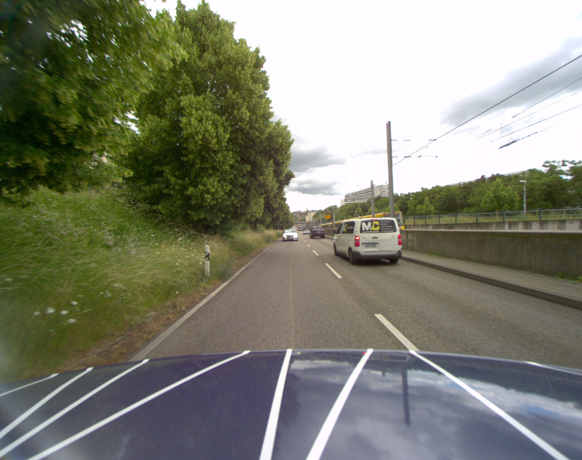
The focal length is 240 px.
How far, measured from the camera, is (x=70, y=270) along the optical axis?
4.32 m

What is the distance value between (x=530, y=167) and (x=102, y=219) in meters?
63.1

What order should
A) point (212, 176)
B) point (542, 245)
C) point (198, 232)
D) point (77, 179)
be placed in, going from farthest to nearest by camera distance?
point (198, 232)
point (212, 176)
point (542, 245)
point (77, 179)

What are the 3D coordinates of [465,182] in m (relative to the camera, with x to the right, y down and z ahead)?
(44.95, -12.11, 61.67)

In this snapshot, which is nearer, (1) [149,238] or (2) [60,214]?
(2) [60,214]

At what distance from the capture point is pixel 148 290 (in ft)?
15.1

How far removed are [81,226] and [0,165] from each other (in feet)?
19.1

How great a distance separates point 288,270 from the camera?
9.49m

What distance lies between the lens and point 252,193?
13.0 meters

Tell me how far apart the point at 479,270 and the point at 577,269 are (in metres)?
2.41

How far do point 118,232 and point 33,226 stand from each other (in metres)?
2.93

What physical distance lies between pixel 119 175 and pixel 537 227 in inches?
869

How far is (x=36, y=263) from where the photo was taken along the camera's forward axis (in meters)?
4.23

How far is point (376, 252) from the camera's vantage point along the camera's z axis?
7.88 m

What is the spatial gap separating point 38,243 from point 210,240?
697 centimetres

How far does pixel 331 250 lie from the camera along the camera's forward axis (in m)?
16.6

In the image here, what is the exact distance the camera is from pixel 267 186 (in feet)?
45.8

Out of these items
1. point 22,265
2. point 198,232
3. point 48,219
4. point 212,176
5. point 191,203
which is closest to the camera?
point 22,265

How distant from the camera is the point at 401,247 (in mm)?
7807

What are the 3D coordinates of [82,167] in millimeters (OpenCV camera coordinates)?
(-2806, -840, 3199)

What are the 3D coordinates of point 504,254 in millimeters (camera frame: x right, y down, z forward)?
(6019, 679, 6767)

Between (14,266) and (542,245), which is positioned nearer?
(14,266)

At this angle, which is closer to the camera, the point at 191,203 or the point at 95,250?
the point at 95,250
